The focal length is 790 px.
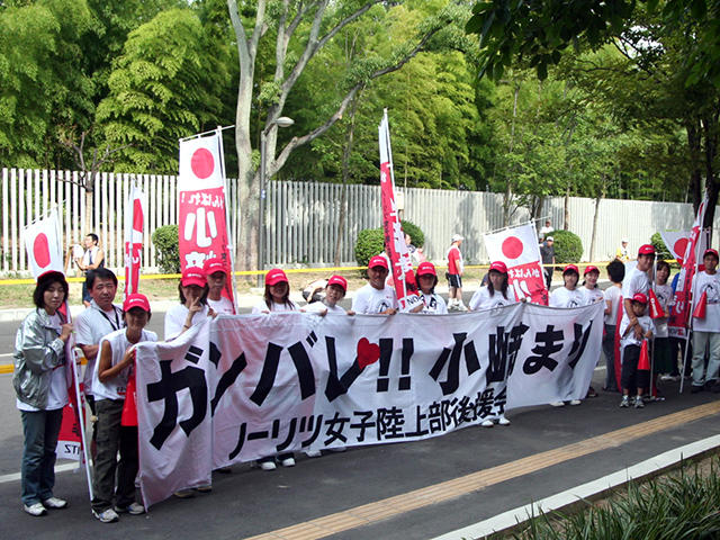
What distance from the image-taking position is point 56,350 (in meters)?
5.41

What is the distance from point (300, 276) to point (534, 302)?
15458 millimetres

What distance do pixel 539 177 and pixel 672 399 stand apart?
21036 mm

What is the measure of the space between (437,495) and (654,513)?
185 cm

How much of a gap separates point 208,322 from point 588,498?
3085 millimetres

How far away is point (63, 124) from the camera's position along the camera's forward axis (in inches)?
1062

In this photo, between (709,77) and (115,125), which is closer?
(709,77)

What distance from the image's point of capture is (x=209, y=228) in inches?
305

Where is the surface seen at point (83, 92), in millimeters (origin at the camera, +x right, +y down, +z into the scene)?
(-9533, -6116, 27141)

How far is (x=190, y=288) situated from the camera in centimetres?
634

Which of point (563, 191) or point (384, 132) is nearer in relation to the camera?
point (384, 132)

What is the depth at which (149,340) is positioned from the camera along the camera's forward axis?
577cm

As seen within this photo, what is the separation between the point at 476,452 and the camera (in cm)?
723

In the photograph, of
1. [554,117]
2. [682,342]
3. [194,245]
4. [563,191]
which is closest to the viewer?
[194,245]

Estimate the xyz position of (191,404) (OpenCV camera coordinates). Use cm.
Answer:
(-127, 102, 594)

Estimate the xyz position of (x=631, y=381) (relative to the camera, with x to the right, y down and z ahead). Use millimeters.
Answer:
(3164, 1304, 9156)

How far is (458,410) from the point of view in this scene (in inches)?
317

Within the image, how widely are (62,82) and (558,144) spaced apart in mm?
18286

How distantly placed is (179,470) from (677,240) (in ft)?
28.1

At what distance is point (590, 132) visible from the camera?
103 feet

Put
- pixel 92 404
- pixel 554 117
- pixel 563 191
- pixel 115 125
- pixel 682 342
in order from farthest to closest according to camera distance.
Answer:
pixel 563 191 → pixel 115 125 → pixel 554 117 → pixel 682 342 → pixel 92 404

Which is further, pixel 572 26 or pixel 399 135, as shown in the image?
pixel 399 135

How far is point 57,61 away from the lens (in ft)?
85.7
